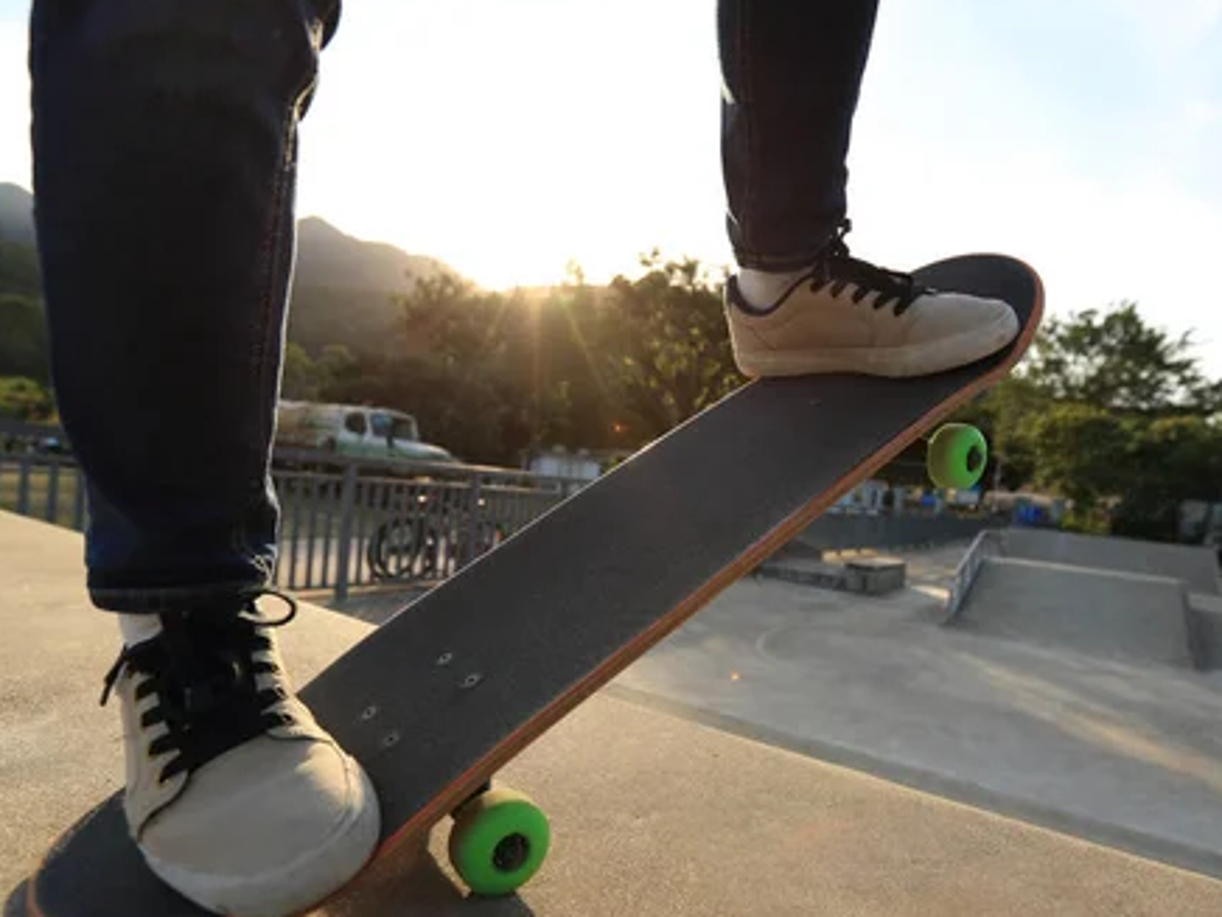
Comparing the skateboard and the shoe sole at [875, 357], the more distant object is the shoe sole.
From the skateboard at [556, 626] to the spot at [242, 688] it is 18.0 cm.
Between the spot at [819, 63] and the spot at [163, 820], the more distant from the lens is the spot at [819, 63].
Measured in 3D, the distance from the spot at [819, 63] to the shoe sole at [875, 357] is 22.6 cm.
